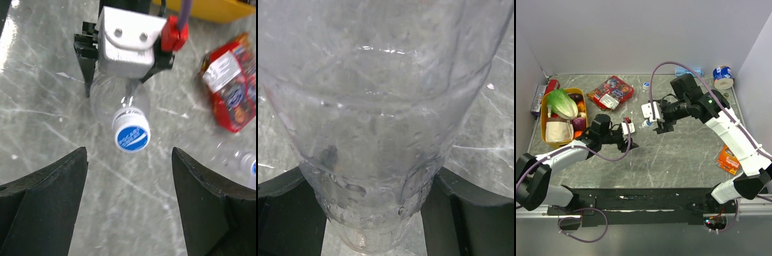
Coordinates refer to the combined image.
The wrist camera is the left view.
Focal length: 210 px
Question for the scene: gripper goes 30 millimetres ahead in its facing direction — is the bottle at (120, 102) still beyond it? Reply YES or NO. -> YES
how much further does the gripper need to advance to be level with the blue cap at (132, 133)
Answer in millimeters. Number only. -> 21
What lateral offset do the fingertips have to make up to be aligned with the blue cap at (132, 133), in millimeters? Number only. Use signs: + is right. -> 2
